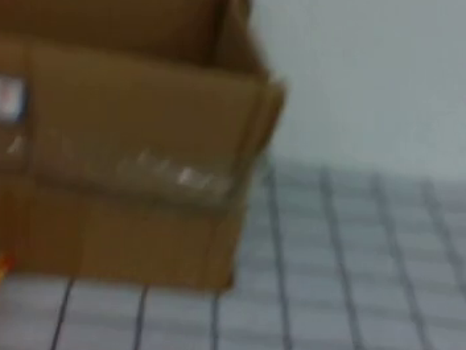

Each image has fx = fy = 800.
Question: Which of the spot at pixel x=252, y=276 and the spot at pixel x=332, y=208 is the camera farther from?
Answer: the spot at pixel x=332, y=208

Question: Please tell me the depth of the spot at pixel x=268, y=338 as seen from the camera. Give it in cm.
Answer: ~53.7cm

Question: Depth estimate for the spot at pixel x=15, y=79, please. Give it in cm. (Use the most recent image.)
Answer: ~43.4cm

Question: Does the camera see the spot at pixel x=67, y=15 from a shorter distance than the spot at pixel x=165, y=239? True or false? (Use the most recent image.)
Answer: false

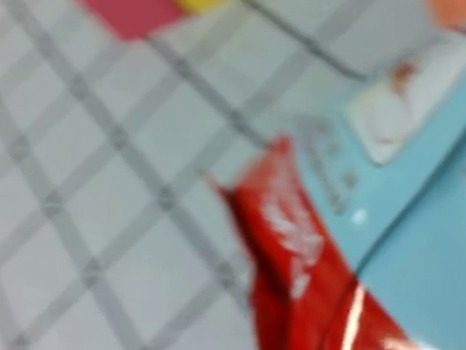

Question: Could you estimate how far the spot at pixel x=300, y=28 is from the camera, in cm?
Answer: ~30.7cm

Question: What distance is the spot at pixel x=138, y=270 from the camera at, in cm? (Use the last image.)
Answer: ~28.8cm

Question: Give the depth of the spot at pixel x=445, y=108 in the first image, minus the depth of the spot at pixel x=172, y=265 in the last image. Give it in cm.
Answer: 41.7cm

